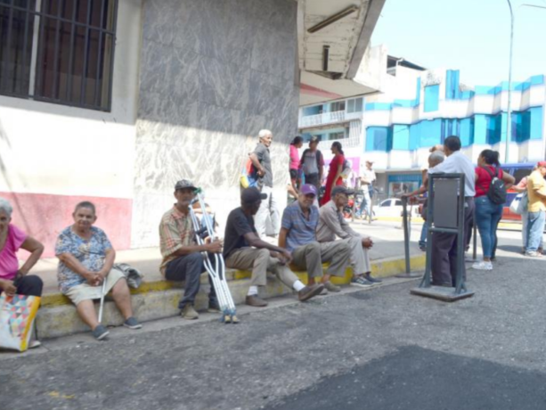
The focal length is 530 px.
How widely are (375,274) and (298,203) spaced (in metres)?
1.72

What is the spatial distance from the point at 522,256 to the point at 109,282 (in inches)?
289

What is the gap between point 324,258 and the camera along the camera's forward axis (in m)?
6.28

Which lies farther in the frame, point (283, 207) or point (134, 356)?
point (283, 207)

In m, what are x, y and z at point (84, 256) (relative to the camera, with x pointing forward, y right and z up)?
(4.51, -1.62, -0.44)

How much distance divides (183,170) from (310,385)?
453 cm

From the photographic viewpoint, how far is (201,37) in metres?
7.47

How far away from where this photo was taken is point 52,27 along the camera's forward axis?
609cm

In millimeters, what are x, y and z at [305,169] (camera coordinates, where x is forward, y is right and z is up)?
(9342, 564, 621)

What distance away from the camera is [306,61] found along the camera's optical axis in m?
11.8

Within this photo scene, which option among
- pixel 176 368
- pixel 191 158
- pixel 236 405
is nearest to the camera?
pixel 236 405

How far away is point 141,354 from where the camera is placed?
13.0ft

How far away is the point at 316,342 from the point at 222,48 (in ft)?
16.4

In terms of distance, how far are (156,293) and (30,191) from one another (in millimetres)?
2104

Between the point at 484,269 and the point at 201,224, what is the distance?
14.5 ft

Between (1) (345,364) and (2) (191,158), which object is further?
(2) (191,158)

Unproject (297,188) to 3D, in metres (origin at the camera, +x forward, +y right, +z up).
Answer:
(9.89, 0.46, 0.31)

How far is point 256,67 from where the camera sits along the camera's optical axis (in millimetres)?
8285

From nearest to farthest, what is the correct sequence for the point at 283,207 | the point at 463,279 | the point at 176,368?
1. the point at 176,368
2. the point at 463,279
3. the point at 283,207

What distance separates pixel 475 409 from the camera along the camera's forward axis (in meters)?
3.00

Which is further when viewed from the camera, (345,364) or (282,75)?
(282,75)

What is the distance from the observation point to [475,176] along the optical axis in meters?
7.24

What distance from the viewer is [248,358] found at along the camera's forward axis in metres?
3.91
